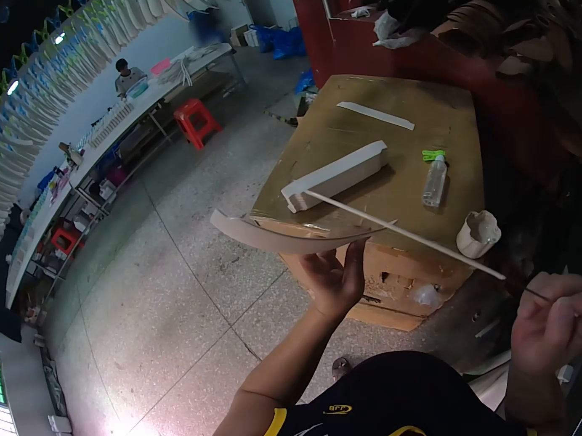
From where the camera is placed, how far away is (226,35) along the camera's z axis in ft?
12.664

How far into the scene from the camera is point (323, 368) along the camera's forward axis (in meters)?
1.175

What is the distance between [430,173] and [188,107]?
2.377 metres

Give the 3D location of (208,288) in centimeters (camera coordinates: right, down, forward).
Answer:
(-56.1, 46.1, 162.1)

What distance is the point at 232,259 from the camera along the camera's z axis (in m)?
1.686

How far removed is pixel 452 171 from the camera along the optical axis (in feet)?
1.620

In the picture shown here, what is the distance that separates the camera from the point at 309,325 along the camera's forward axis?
33.4 centimetres

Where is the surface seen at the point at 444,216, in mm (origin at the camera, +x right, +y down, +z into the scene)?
(306, -6, 452)

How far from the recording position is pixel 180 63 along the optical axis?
2201 mm

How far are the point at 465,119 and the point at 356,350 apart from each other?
3.794 feet

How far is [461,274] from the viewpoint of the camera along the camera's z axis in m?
0.425

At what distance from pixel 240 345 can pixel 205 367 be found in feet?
0.954

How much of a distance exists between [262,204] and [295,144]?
0.199 m

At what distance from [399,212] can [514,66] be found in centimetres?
48.3

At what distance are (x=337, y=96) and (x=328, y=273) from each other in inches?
24.91

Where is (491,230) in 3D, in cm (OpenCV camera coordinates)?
(34.9, 1.7, 35.2)

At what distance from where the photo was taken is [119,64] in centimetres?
226.0

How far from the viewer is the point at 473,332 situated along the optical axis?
35.92 inches
